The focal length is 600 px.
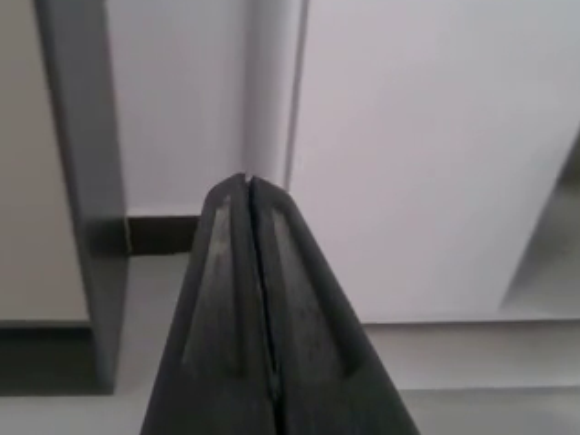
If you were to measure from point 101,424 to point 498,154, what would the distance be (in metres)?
0.57

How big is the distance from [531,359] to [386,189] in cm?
37.8

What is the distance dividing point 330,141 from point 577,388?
1.794 ft

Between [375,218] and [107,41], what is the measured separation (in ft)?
1.35

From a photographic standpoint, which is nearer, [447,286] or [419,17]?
[419,17]

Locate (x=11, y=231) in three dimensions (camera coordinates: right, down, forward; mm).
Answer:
(-289, 14, 586)

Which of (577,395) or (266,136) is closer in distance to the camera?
(266,136)

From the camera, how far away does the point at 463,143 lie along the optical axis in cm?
61.4

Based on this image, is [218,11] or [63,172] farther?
[218,11]

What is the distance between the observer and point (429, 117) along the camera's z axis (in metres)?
0.59

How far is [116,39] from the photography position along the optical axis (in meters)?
0.78

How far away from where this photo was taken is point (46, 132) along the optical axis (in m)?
0.53

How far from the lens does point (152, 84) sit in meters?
0.82

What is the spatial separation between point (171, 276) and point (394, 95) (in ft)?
1.71

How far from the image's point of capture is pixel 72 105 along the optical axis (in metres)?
0.55

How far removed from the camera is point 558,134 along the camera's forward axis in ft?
2.04

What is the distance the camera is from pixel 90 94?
25.55 inches

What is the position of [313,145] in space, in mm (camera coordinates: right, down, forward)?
(20, -70, 596)

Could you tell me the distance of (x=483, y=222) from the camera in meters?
0.68

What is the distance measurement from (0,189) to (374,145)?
1.213 ft

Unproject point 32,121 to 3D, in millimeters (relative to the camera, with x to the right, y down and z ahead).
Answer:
(-237, -88, 519)
